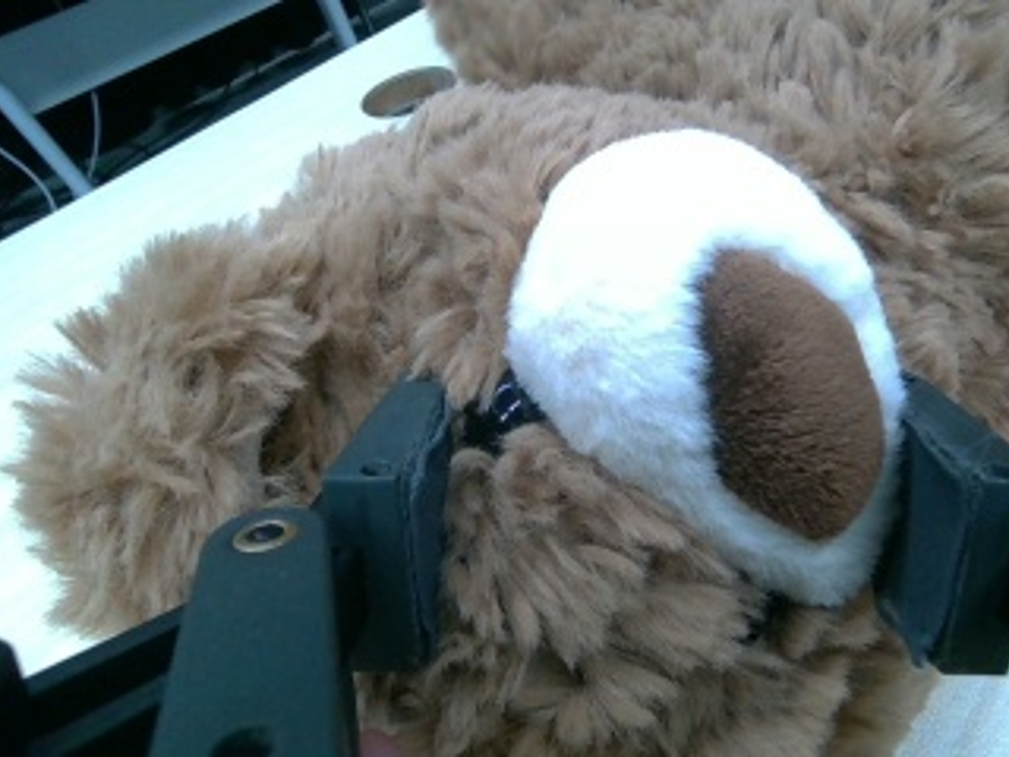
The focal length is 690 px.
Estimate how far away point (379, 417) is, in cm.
9.2
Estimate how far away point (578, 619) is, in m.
0.087
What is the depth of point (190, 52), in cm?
192.7
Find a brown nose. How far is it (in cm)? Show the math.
Position in the image: (789, 392)
Edge pixels: (777, 266), (812, 539)
Size in the image = sqrt((812 - 777)^2 + (539 - 266)^2) = 275 px
True size: about 3.5 cm
Distance = focal length * true size / size in the image = 690 * 3.5 / 275 = 8.8 cm
